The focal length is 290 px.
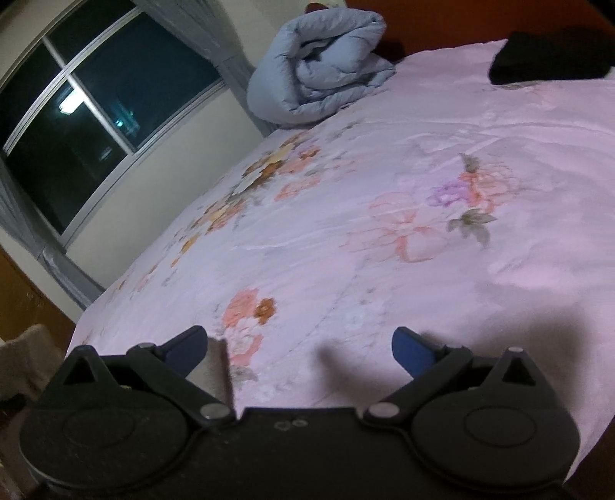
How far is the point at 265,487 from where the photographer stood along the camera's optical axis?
0.119ft

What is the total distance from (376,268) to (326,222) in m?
0.124

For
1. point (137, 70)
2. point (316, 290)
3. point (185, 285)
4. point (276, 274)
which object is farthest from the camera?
point (137, 70)

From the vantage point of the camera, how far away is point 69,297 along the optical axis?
4.556ft

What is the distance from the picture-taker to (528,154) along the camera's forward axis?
0.209m

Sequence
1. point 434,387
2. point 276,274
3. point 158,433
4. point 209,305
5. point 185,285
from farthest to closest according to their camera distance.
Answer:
point 185,285 > point 209,305 > point 276,274 > point 434,387 > point 158,433

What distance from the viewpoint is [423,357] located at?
0.101 meters

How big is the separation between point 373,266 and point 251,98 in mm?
1070

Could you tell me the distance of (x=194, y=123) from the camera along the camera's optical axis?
1.494 m

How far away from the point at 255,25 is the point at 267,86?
1.169 metres

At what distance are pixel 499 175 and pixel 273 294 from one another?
264 mm

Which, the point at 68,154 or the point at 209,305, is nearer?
the point at 209,305

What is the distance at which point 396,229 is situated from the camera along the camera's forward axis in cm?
26.1

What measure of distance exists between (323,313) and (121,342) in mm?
529

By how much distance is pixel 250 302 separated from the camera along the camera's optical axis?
1.042 ft

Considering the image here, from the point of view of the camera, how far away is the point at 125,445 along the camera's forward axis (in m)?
0.039

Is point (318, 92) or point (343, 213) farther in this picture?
point (318, 92)

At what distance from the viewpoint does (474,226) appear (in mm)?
204

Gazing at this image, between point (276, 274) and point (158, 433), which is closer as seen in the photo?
point (158, 433)

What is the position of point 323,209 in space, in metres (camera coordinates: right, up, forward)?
(0.027, 0.071, 0.376)

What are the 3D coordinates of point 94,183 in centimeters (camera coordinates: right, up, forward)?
(-133.1, 50.4, 142.3)

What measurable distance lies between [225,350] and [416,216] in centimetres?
23.4

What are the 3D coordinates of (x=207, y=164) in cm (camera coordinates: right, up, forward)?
(-57.9, 59.3, 160.3)
